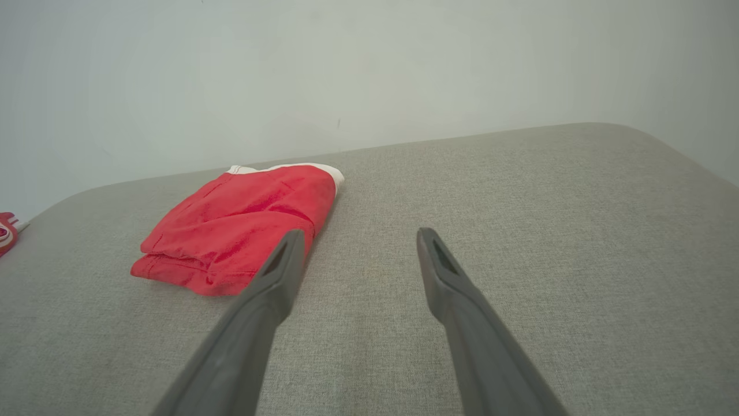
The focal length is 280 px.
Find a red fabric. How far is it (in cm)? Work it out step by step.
Pixel: (209, 244)
Opposite edges: (152, 278), (331, 175)
Span in the image = √((331 - 152)² + (278 - 175)²) = 207 px
Real span ≈ 18.7 cm
Depth = focal length · real span / span in the image = 280 · 18.7 / 207 = 25.3 cm
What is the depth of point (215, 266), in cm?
21.6
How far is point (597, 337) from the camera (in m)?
0.173
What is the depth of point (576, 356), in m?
0.167
